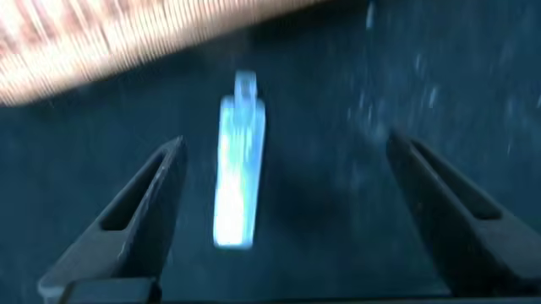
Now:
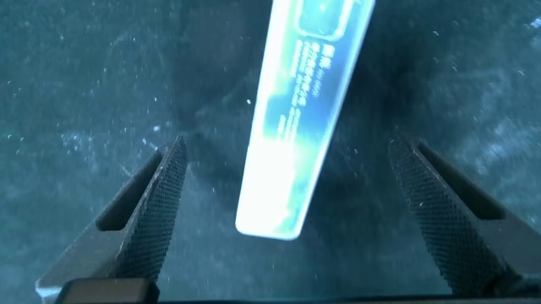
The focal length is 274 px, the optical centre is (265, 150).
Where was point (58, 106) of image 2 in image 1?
[118, 170]
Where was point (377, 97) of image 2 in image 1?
[282, 152]
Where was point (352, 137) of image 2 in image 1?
[274, 174]
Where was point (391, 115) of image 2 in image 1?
[292, 161]
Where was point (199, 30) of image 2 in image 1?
[191, 129]
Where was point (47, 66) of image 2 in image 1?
[116, 151]
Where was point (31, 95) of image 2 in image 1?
[105, 166]
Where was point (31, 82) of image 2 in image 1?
[106, 159]
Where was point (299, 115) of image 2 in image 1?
[241, 164]
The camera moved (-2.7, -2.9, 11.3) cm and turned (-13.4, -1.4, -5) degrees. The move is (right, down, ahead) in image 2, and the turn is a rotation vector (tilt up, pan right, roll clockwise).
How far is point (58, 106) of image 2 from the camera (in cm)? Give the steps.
Same point in image 1: (118, 170)
Lens distortion: small
Corrected for the turn = (118, 170) rotated by (13.4, 1.4, 5) degrees = (126, 93)
Parallax in x = 126 − 58 = 68 px
Pixels from centre = 126 − 265 = -139 px
Depth = (focal length × move right − pixels from centre × move ahead) / parallax = (274 × (-2.7) − (-139) × 11.3) / 68 = (-739.8 − (-1570.7)) / 68 = 830.9 / 68 = 12.2 cm
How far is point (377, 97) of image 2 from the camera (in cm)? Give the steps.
Same point in image 1: (282, 152)
Lens distortion: small
Corrected for the turn = (282, 152) rotated by (13.4, 1.4, 5) degrees = (292, 89)
Parallax in x = 292 − 377 = -85 px
Pixels from centre = 292 − 265 = 27 px
Depth = (focal length × move right − pixels from centre × move ahead) / parallax = (274 × (-2.7) − 27 × 11.3) / (-85) = (-739.8 − 305.1) / (-85) = -1044.9 / (-85) = 12.3 cm
